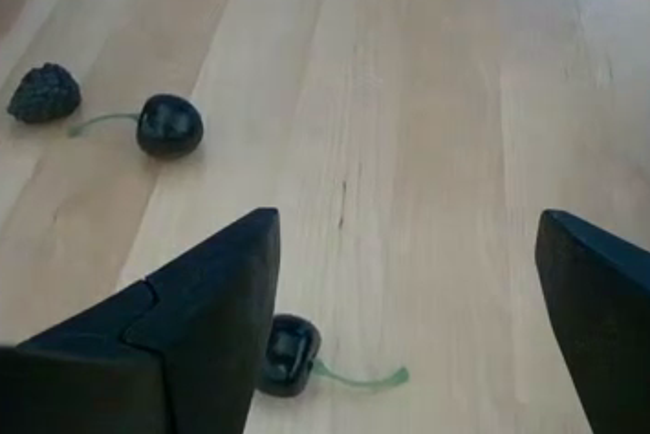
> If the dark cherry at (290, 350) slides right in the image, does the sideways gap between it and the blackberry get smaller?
no
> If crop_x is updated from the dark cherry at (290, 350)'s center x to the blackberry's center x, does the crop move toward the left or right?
left
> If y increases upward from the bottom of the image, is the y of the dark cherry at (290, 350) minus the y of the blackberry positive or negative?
negative
